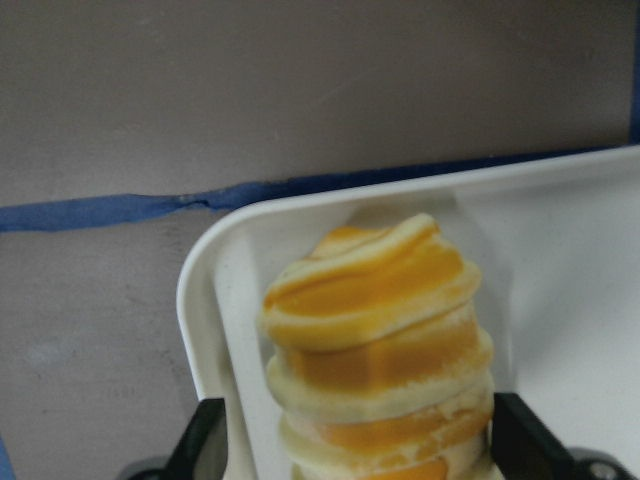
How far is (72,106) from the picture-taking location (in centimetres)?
14.5

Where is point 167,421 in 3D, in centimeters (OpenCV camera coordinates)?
(-5.8, 6.8, 17.4)

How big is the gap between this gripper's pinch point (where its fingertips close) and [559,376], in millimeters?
74

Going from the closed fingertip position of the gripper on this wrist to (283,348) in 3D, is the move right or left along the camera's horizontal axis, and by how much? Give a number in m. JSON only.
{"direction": "left", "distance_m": 0.022}

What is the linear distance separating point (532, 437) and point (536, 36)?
0.113m

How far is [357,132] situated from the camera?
146mm

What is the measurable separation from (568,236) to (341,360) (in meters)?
0.089

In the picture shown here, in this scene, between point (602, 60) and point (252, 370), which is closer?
point (602, 60)

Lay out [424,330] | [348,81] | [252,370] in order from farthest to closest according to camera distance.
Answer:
1. [252,370]
2. [348,81]
3. [424,330]

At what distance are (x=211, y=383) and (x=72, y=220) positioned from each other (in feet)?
0.236

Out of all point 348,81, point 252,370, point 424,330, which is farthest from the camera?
point 252,370

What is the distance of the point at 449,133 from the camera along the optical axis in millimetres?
146

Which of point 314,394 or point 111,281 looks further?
point 111,281

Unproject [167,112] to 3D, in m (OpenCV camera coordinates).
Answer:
(-0.048, -0.040, 0.145)

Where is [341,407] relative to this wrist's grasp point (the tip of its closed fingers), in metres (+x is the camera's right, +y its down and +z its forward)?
(-0.007, -0.014, -0.039)

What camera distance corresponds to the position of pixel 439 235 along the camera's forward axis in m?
0.130

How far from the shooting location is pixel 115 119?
0.146 m

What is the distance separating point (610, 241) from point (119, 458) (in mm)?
194

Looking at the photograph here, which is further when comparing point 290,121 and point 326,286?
point 290,121

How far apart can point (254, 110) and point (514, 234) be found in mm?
93

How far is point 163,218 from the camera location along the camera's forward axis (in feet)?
0.504

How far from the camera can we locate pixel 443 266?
0.125 meters

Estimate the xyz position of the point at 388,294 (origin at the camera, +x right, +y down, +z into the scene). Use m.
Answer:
(0.017, 0.014, 0.120)

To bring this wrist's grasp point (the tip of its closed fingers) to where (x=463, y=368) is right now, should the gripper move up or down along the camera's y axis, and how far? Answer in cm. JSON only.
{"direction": "up", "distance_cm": 2.3}

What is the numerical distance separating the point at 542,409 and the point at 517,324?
0.036 metres

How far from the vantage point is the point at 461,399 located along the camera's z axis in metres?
0.127

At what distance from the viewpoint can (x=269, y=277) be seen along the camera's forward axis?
0.513 ft
